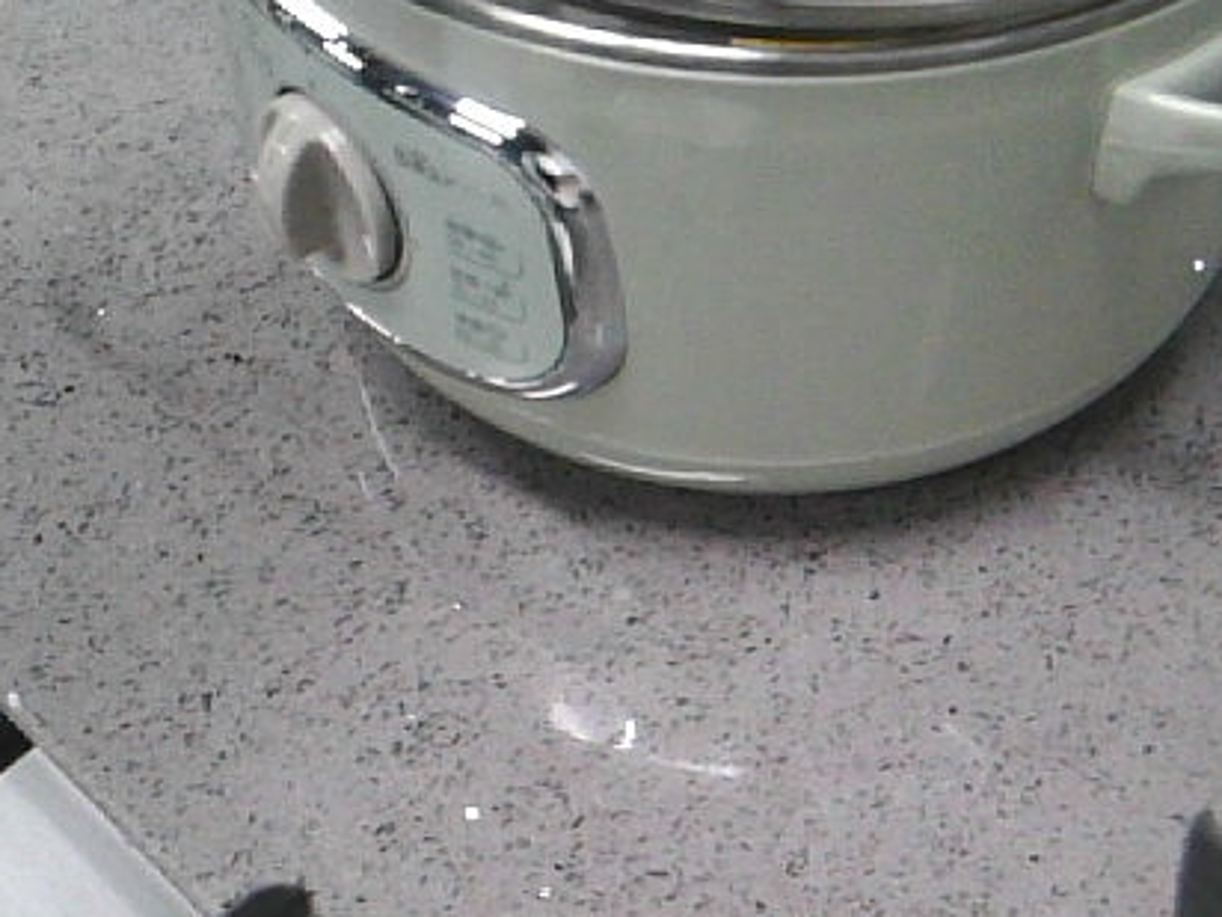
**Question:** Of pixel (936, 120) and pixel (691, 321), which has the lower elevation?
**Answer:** pixel (691, 321)

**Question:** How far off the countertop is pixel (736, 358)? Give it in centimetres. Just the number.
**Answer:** 7.0

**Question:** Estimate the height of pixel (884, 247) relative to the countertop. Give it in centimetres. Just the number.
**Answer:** 9.7

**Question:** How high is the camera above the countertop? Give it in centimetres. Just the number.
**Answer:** 28.8

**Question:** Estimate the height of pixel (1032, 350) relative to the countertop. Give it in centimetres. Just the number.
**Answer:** 6.0

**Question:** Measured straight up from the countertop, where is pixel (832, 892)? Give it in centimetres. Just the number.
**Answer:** 0.0

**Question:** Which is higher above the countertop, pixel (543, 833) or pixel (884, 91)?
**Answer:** pixel (884, 91)

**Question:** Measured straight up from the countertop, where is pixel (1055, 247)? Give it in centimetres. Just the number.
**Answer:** 8.8

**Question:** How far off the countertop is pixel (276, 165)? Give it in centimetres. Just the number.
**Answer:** 9.4

